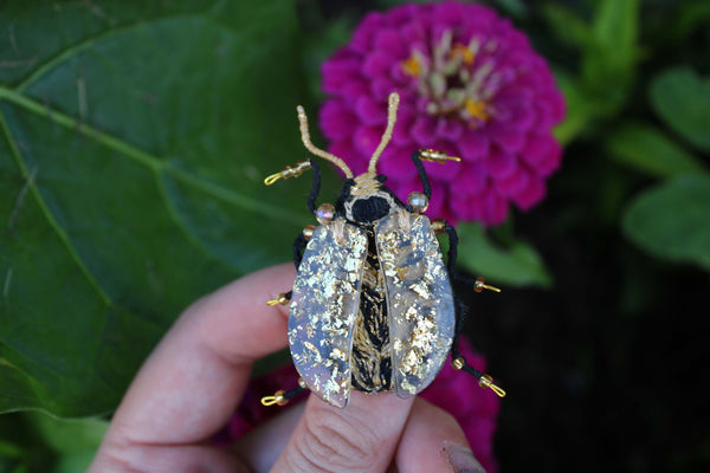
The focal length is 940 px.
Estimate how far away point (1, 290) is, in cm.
20.3
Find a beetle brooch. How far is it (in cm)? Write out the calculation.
Position in the image: (370, 286)
Opposite edges: (378, 390), (389, 97)
Size in the image = sqrt((389 - 378)**2 + (390 - 97)**2) = 293 px
Actual size ~ 4.9 cm
Distance from the camera = focal length * actual size / size in the image = 940 * 4.9 / 293 = 15.7 cm
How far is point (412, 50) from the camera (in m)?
0.217
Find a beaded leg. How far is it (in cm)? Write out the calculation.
Position in the image: (462, 312)
Opposite edges: (450, 225), (481, 386)
Size in the image = sqrt((481 - 450)**2 + (386 - 225)**2) = 164 px
Actual size ~ 2.9 cm
Distance from the camera = focal length * actual size / size in the image = 940 * 2.9 / 164 = 16.6 cm
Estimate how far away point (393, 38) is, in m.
0.217
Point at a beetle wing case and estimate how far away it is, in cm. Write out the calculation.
Position in the image: (327, 309)
Opposite edges: (320, 396), (336, 219)
Size in the image = sqrt((336 - 320)**2 + (396 - 219)**2) = 178 px
Actual size ~ 3.0 cm
Distance from the camera = focal length * actual size / size in the image = 940 * 3.0 / 178 = 15.8 cm
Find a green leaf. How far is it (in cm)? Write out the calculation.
Position in the image: (651, 151)
Opposite edges: (610, 136), (703, 170)
Size in the image = sqrt((703 - 610)**2 + (170 - 136)**2) = 99 px
Actual size ~ 3.0 cm
Distance from the camera = focal length * actual size / size in the image = 940 * 3.0 / 99 = 28.5 cm
